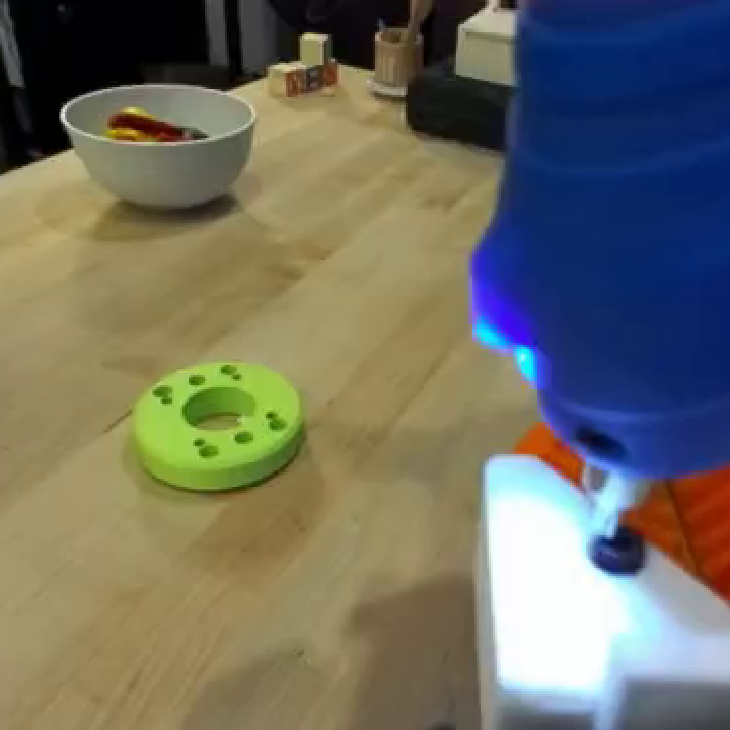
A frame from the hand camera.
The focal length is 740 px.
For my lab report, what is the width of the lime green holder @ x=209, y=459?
Approximately 85 mm.
